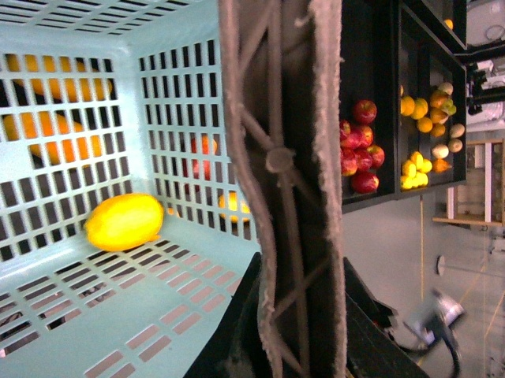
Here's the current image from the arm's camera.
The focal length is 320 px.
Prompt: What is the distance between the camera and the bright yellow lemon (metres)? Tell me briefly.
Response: From the lens, the bright yellow lemon is about 0.310 m away.

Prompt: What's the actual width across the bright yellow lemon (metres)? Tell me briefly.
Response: In reality, the bright yellow lemon is 0.054 m wide.

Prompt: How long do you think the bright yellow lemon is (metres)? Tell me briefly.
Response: The length of the bright yellow lemon is about 0.077 m.

